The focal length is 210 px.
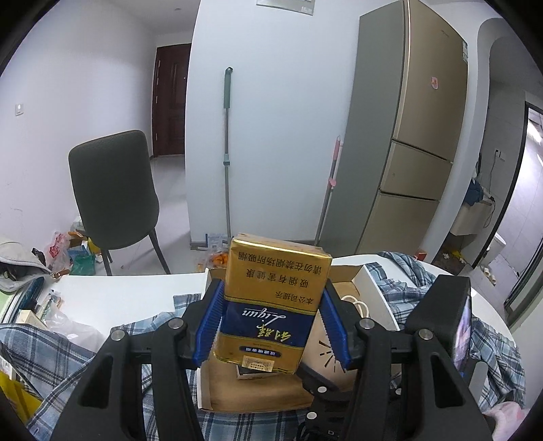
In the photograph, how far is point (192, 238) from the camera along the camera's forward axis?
1415 millimetres

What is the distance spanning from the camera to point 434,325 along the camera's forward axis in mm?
70

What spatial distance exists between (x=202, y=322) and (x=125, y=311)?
25.2 centimetres

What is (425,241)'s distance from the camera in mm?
1248

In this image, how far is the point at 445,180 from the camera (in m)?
0.86

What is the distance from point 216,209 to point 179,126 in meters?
2.77

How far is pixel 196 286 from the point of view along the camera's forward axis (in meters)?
0.30

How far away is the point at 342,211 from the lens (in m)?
1.24

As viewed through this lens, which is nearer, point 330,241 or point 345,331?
point 345,331

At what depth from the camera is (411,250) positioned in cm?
113.8

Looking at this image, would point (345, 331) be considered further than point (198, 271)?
No

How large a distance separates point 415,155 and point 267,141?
2.645 feet

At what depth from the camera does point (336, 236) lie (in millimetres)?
1328

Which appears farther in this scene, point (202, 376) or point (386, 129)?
point (386, 129)

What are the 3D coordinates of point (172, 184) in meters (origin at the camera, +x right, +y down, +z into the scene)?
(-1.278, -0.583, 2.443)

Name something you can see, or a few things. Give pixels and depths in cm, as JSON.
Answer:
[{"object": "dark chair", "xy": [112, 189], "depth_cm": 65.3}, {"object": "white table", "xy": [119, 292], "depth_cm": 25.6}, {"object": "mop", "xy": [226, 152], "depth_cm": 110.5}, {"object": "open cardboard box", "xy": [377, 298], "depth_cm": 26.3}, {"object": "fridge", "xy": [407, 135], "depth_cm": 70.2}]

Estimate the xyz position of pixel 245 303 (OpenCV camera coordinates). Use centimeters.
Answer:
(-1.4, 4.1, 10.8)

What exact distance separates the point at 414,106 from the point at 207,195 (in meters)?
1.24
